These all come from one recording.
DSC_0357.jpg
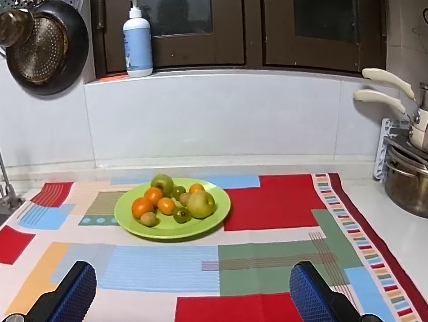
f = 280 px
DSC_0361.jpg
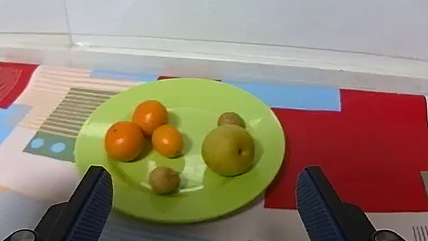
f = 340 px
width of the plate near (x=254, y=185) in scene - 217 millimeters
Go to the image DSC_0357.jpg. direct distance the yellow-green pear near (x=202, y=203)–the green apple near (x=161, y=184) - 113 millimeters
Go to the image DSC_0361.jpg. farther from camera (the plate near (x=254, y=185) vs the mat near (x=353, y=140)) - the mat
